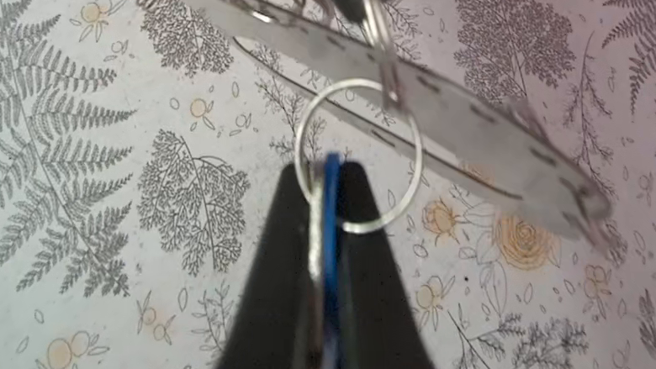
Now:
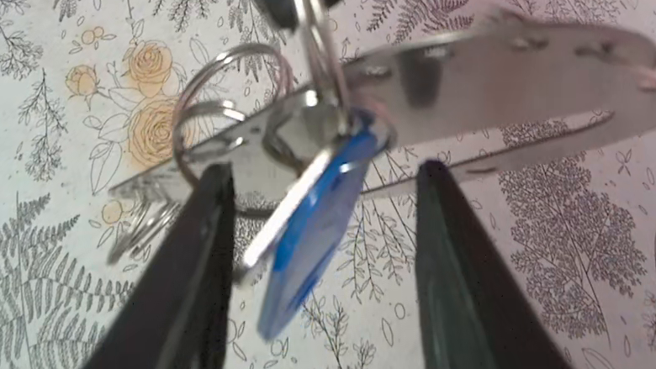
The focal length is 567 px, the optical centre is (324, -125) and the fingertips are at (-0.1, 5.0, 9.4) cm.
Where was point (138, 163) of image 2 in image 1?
out of view
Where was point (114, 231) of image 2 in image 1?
[94, 28]
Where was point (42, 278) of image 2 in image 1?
[31, 65]
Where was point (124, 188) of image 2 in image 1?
out of view
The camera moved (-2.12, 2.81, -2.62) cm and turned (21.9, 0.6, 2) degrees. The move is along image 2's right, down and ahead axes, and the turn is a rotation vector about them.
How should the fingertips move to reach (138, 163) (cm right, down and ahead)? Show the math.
Same point in image 1: out of view, so can't triangulate
Estimated depth ≈ 32.1 cm
Right of the camera ≈ -10.6 cm
Down from the camera ≈ 15.3 cm
Offset = (right, down, depth) - fingertips = (-10.6, 15.3, 32.1) - (-0.1, 5.0, 9.4) = (-10.5, 10.3, 22.7) cm
Between the fingers? no
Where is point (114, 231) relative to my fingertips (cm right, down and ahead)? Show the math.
Same point in image 1: (94, 28)
Lens distortion: small, but non-square pixels can throw off triangulation
Estimated depth ≈ 29.9 cm
Right of the camera ≈ -11.1 cm
Down from the camera ≈ 17.7 cm
Offset = (right, down, depth) - fingertips = (-11.1, 17.7, 29.9) - (-0.1, 5.0, 9.4) = (-11.0, 12.7, 20.5) cm
Between the fingers? no
